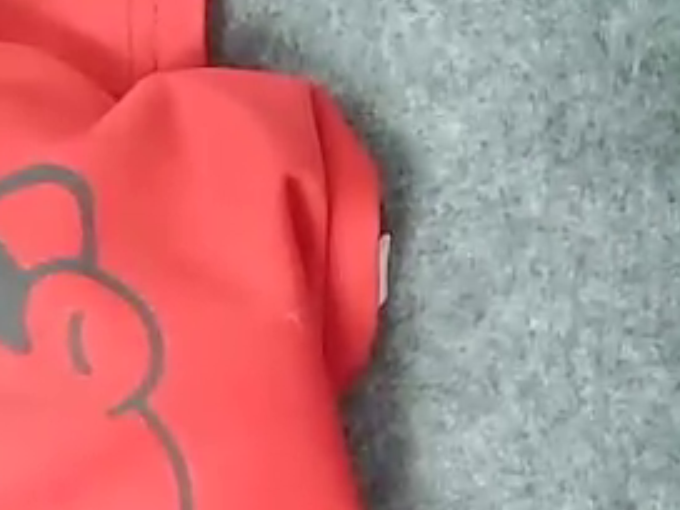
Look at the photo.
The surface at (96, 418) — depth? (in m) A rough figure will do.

0.20

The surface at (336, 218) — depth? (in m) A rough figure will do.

0.22

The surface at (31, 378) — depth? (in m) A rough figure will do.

0.20

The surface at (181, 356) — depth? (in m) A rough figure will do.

0.20

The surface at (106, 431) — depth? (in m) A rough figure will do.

0.20

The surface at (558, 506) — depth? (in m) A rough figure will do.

0.24

